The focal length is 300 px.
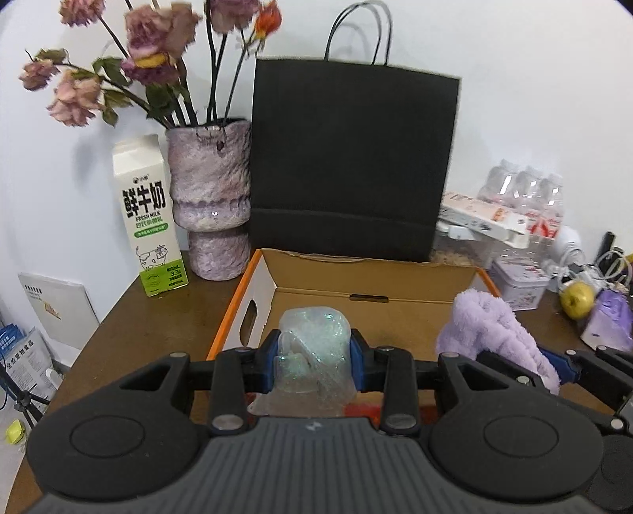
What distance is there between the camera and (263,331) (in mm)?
363

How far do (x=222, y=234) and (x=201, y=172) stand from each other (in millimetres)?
102

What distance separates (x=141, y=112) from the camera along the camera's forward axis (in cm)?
41.6

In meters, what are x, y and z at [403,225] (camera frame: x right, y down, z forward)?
(0.118, -0.050, 0.381)

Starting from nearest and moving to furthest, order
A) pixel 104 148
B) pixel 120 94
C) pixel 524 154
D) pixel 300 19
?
pixel 120 94 < pixel 300 19 < pixel 524 154 < pixel 104 148

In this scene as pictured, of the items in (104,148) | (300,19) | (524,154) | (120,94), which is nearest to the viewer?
(120,94)

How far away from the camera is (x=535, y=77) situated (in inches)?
12.93

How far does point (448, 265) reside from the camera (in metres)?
0.394

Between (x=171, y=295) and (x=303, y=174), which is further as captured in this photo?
(x=171, y=295)

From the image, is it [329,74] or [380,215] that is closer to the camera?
[329,74]

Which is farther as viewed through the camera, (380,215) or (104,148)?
(104,148)

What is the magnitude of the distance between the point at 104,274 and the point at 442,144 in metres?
0.777

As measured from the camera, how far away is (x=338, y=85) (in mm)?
303

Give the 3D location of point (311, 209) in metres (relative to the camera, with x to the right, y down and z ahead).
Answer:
(-0.005, -0.071, 0.384)

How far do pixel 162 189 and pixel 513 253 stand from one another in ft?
1.906

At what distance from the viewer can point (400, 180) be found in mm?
351

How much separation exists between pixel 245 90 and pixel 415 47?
27.7 cm

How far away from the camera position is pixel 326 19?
332mm

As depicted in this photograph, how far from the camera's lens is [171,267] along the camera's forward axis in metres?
0.409

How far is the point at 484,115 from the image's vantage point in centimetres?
38.8

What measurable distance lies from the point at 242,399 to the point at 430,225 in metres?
0.362

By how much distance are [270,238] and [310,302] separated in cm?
10.7

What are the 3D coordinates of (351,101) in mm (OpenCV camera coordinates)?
(44, -192, 310)
